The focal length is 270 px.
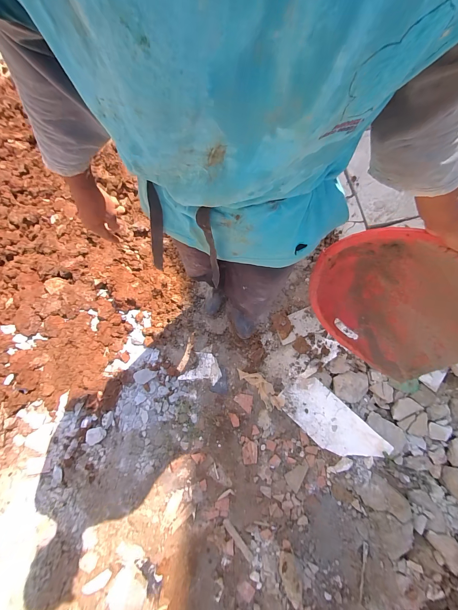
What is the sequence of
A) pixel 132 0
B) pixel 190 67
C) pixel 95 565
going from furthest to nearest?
pixel 95 565, pixel 190 67, pixel 132 0

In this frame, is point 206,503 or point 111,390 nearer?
point 206,503

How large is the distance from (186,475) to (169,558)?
253 millimetres

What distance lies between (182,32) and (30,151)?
5.982 feet

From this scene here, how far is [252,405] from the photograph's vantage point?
1110mm

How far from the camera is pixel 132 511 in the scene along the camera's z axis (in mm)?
983

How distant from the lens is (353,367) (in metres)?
1.102

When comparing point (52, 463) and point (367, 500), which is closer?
point (367, 500)

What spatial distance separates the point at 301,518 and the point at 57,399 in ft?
3.418

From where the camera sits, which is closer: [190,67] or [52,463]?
[190,67]

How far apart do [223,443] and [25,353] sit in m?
0.909

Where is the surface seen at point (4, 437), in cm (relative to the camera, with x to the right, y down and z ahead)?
(-87.9, 52.2, 107.0)

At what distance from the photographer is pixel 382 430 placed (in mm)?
1017

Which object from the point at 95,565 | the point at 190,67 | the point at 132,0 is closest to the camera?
the point at 132,0

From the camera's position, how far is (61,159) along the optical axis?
414mm

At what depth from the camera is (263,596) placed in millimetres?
897

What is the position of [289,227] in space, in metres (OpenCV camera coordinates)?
(0.097, -0.125, 0.439)

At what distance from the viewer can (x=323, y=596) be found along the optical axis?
876 millimetres

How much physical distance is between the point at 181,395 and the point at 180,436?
152mm

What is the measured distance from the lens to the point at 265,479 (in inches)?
40.02

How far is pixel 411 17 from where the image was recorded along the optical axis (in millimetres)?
141

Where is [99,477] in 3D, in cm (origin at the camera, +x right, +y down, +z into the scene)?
(-48.5, 64.6, 102.3)

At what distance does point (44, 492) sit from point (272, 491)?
847mm
